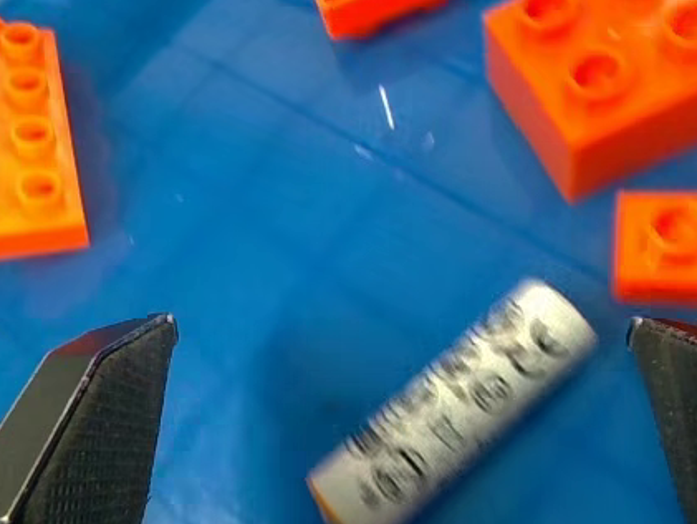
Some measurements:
- longest side of the small silver-grey cylindrical battery at pixel [454, 413]: 5 cm.
- viewer distance to the small silver-grey cylindrical battery at pixel [454, 413]: 10 cm.
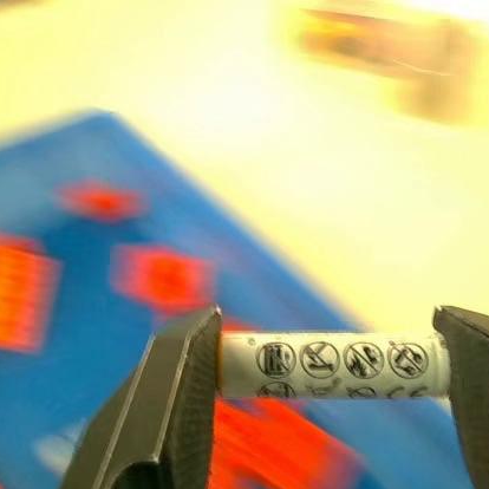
- longest side of the battery at pixel [334, 365]: 5 cm.
- viewer distance to the battery at pixel [334, 365]: 9 cm.
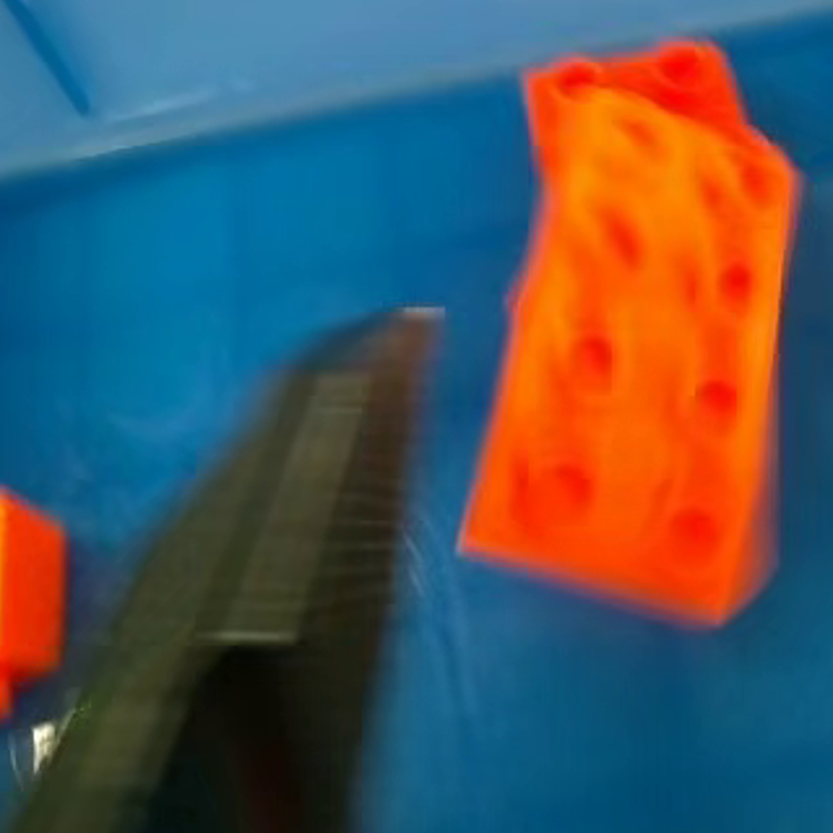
- viewer distance to the orange brick at pixel [646, 352]: 13 cm.
